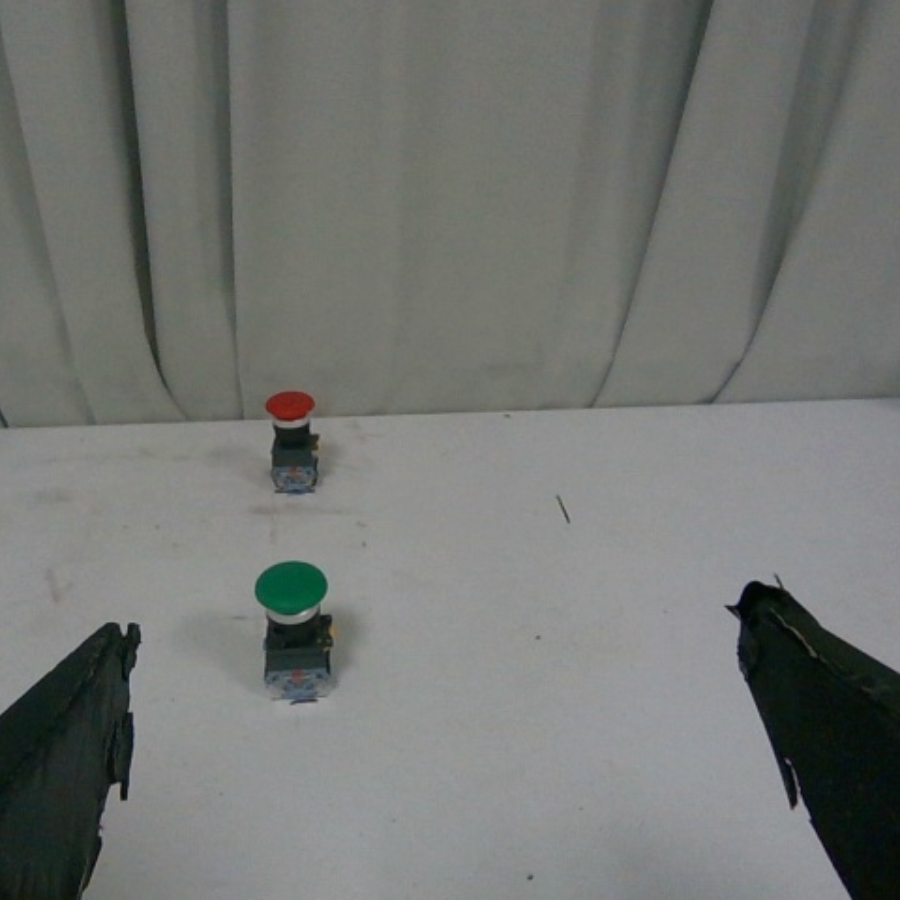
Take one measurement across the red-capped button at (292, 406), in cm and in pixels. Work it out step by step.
True size: about 3.7 cm
Edges: (267, 406), (314, 406)
Size in the image = 314 - 267 = 47 px
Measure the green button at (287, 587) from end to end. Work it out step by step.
True size: about 3.8 cm
Edges: (255, 587), (327, 587)
Size in the image = 327 - 255 = 72 px
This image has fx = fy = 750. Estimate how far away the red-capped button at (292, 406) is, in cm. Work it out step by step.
Depth = focal length * true size / size in the image = 750 * 3.7 / 47 = 59.0 cm
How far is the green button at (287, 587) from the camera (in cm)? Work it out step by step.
Depth = focal length * true size / size in the image = 750 * 3.8 / 72 = 39.6 cm
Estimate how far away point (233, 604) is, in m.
0.49
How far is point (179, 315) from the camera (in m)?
0.64
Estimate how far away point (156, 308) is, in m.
0.64
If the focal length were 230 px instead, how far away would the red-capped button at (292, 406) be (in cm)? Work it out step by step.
Depth = focal length * true size / size in the image = 230 * 3.7 / 47 = 18.1 cm
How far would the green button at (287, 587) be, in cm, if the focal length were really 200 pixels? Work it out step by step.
Depth = focal length * true size / size in the image = 200 * 3.8 / 72 = 10.6 cm
